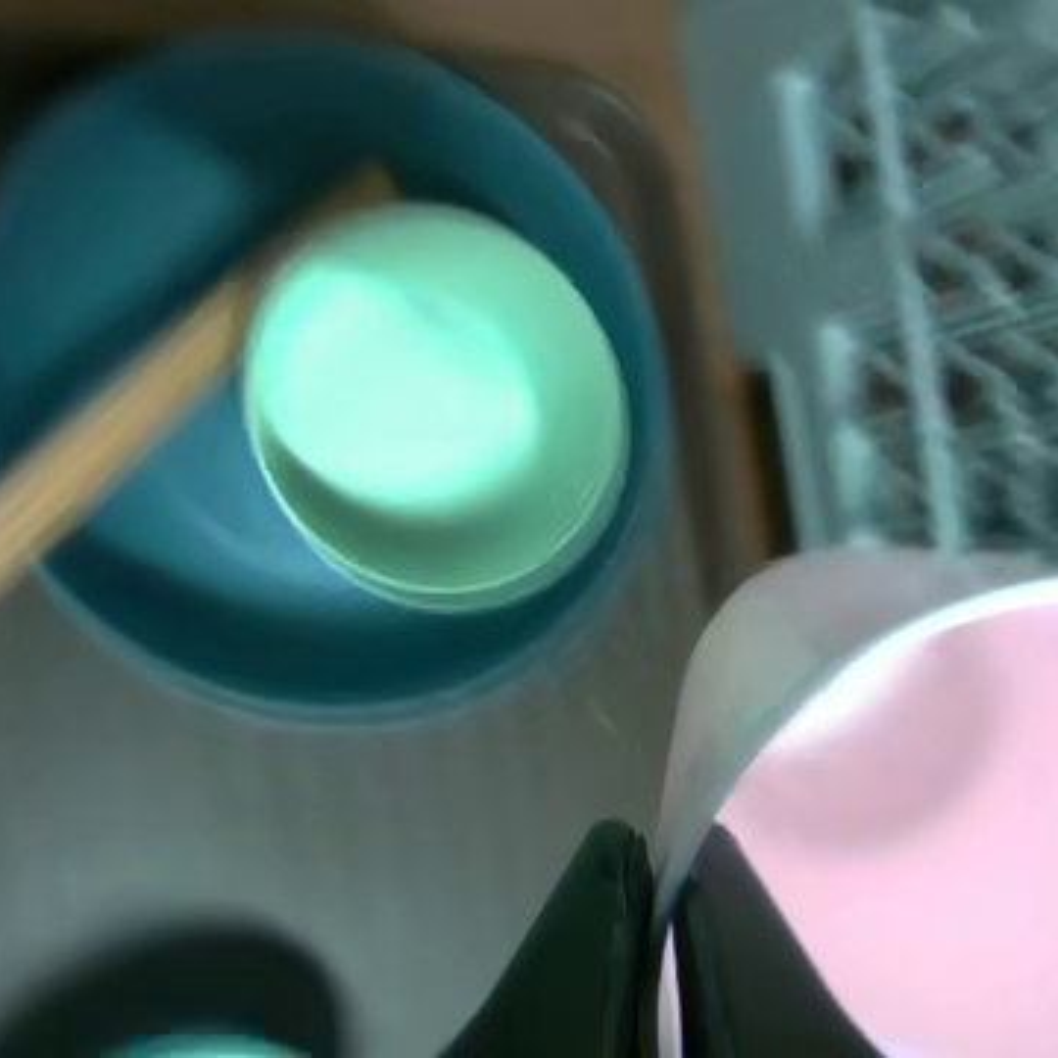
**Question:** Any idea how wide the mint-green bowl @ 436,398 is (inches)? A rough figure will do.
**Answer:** Just about 5 inches.

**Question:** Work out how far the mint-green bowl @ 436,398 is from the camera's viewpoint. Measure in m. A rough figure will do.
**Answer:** Close to 0.33 meters.

